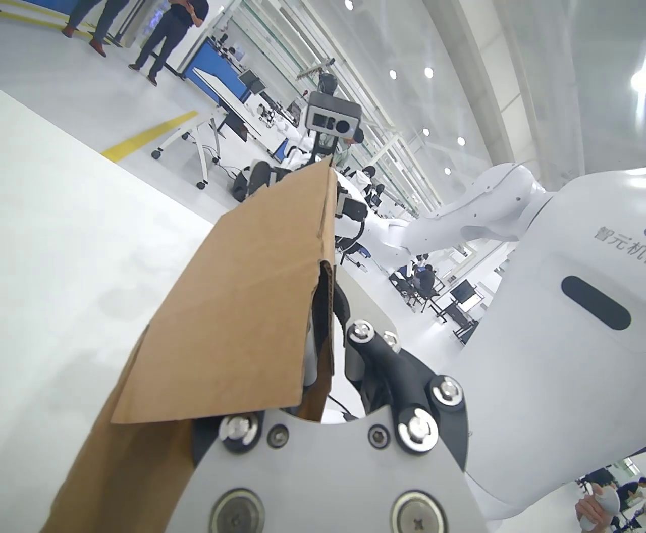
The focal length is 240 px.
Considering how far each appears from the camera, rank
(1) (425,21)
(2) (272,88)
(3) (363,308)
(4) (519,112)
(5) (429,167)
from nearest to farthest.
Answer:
(3) (363,308), (1) (425,21), (4) (519,112), (2) (272,88), (5) (429,167)

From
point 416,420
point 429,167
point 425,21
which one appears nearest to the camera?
point 416,420

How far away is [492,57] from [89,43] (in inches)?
221.62

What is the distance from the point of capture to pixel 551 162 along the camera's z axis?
4392 mm

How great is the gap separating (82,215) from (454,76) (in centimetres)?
608.3

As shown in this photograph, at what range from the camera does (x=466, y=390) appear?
1.130ft

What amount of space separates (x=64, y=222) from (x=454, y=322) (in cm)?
624.0

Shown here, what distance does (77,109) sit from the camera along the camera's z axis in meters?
1.555

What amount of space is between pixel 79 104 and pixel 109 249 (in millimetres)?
2347

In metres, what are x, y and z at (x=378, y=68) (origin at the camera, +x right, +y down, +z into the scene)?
(1.033, -4.180, 4.915)

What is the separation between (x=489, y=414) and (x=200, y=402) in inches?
14.88

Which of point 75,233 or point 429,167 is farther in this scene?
point 429,167

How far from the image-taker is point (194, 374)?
0.221 feet

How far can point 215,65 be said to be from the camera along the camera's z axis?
12.948 ft

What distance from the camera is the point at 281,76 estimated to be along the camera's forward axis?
16.511 ft

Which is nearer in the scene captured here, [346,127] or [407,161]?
[346,127]

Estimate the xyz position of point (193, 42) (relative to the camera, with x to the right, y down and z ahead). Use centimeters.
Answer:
(-243.8, -399.6, 399.7)

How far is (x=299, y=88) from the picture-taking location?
509.3 centimetres

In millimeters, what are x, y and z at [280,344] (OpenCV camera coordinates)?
(-13, 21, 63)

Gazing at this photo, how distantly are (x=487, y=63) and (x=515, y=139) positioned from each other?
1615mm

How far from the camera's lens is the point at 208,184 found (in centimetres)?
231.5

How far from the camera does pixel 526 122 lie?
4.333 m

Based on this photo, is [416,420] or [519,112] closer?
[416,420]
